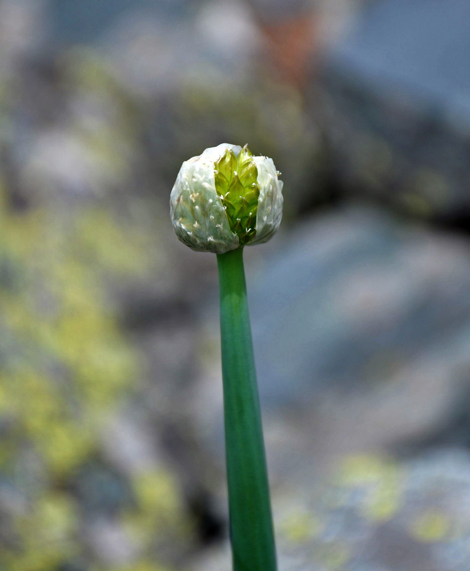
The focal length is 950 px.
How wide is the allium altaicum specimen located at <227, 200> where the fingers would close on it in centimetres? Approx. 3.0 cm.
Quick one: depth of the allium altaicum specimen located at <227, 200> in centimetres? Approx. 24.6 cm.
